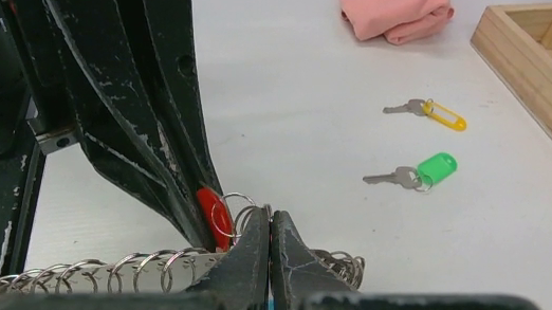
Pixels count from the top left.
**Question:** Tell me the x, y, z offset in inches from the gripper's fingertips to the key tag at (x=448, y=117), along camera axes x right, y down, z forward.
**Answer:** (7.1, -2.9, 11.1)

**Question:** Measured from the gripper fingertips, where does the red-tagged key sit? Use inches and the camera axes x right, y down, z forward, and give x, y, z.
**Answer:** (-0.9, 0.0, 0.9)

